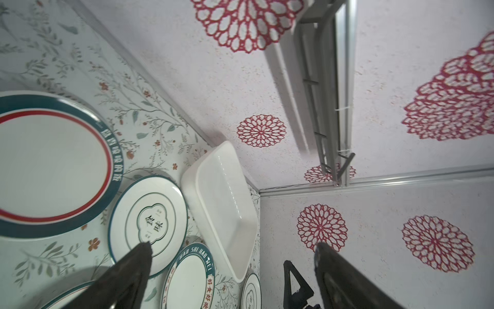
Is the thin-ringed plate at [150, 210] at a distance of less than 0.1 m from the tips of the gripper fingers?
No.
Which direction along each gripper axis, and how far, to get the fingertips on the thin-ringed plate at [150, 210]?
Left by 0.173 m, down by 0.169 m and forward by 0.203 m.
